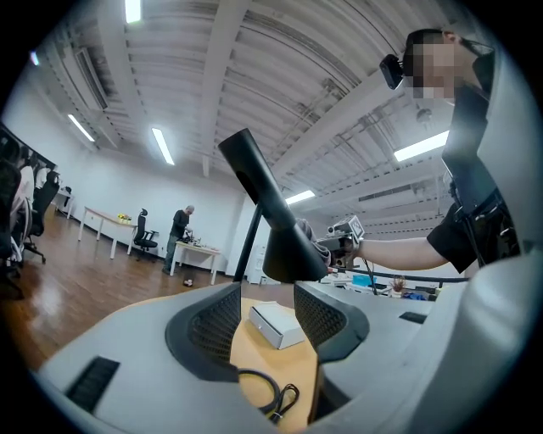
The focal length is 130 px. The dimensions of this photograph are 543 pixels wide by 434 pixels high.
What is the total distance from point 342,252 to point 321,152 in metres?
2.299

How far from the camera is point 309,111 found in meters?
1.440

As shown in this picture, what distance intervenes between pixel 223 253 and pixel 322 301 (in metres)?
3.588

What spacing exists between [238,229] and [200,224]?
1.022 m

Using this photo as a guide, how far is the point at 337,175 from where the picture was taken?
260.2 cm

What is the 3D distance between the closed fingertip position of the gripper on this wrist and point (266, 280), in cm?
367.9

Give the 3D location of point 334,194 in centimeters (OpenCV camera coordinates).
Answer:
(174.4, -55.9, 319.3)

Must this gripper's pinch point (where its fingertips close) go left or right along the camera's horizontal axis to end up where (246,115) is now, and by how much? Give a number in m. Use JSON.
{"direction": "left", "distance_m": 0.366}

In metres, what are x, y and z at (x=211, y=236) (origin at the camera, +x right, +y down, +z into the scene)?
(-1.530, 0.551, 3.216)

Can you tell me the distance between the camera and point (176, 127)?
1.957m

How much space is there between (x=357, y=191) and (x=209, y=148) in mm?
3397

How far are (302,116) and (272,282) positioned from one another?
12.665 ft

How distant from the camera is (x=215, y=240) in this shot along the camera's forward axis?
3.245 m

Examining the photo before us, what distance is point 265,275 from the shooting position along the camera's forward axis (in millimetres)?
3337

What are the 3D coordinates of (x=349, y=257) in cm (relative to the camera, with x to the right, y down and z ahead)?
(22.5, 11.9, 31.9)

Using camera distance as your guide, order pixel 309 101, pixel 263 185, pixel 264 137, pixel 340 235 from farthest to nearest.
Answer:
1. pixel 264 137
2. pixel 309 101
3. pixel 340 235
4. pixel 263 185

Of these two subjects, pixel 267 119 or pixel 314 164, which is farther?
pixel 314 164

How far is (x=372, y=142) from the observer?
1.556 m

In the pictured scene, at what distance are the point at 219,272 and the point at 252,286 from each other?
3.295 feet

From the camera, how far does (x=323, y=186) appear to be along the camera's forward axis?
3102 mm

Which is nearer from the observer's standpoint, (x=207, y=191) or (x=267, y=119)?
(x=267, y=119)

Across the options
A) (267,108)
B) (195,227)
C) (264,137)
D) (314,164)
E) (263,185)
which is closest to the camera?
(263,185)

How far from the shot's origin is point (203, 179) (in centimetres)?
326.7

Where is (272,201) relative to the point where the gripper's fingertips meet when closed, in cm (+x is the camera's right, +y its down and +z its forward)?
(-0.4, -7.2, 5.9)

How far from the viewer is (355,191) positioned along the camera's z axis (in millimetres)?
2630

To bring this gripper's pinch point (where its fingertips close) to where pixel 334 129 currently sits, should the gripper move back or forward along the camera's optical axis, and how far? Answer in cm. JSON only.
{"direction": "forward", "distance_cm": 119.1}
